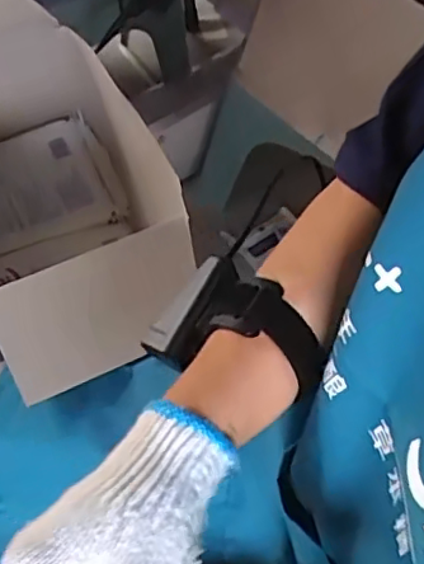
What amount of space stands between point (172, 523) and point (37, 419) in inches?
8.58

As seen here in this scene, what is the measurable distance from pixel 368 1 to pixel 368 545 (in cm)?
94.4

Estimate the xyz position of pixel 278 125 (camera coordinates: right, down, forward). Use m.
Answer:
(0.104, -0.247, 1.133)

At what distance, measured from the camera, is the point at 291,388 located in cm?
37.4

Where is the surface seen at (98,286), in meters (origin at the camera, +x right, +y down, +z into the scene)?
(-0.094, 0.004, 0.577)

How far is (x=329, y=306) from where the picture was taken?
0.38m

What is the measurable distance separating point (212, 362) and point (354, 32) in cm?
88.7

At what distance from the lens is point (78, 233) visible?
30.67 inches

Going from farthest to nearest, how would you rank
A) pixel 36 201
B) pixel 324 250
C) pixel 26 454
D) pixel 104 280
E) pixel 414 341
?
pixel 36 201 > pixel 104 280 > pixel 26 454 > pixel 324 250 > pixel 414 341

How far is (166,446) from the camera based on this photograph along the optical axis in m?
0.33

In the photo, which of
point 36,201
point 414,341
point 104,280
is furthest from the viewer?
point 36,201

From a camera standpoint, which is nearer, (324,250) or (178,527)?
(178,527)

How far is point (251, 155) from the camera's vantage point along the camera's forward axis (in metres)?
1.17

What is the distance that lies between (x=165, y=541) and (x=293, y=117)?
0.94 m

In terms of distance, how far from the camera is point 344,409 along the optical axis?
346 mm

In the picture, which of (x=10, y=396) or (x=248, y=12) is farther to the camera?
(x=248, y=12)

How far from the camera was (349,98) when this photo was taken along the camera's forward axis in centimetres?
119.5

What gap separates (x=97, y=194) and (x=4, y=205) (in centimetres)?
10.2

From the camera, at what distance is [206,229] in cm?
125.2

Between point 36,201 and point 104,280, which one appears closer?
point 104,280

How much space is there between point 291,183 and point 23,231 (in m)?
0.60

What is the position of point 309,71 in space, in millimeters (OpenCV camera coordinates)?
(150, -325, 1118)

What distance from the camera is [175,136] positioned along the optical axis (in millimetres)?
1146
